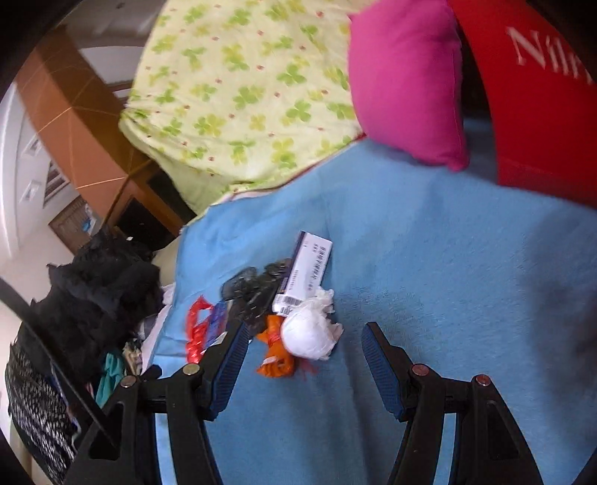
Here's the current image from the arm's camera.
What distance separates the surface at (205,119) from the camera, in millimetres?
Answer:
747 millimetres
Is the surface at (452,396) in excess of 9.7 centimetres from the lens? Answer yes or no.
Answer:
No
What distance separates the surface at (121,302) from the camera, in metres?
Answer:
0.50 metres
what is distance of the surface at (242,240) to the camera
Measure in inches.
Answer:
22 inches
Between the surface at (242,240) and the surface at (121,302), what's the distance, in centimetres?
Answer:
41 centimetres
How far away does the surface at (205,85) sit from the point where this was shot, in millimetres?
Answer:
663 millimetres
